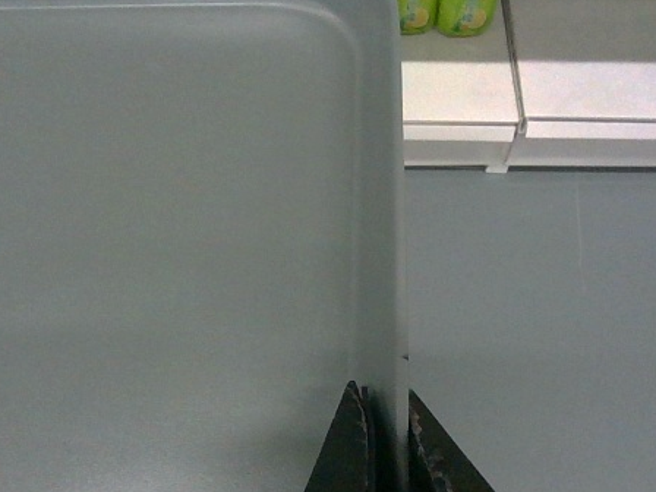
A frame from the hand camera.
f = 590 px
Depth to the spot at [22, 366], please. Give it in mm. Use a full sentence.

The spot at [22, 366] sits 111 mm from the camera.

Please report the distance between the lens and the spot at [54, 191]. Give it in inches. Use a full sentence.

The spot at [54, 191] has a depth from the camera of 5.2 in.

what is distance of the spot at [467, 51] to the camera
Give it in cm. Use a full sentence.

The z-distance from the camera to the spot at [467, 51] is 109.3 cm.

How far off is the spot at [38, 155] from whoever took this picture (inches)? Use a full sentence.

The spot at [38, 155] appears at a camera distance of 5.4 in.

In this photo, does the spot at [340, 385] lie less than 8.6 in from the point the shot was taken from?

Yes.

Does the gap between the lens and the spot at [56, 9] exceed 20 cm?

No.

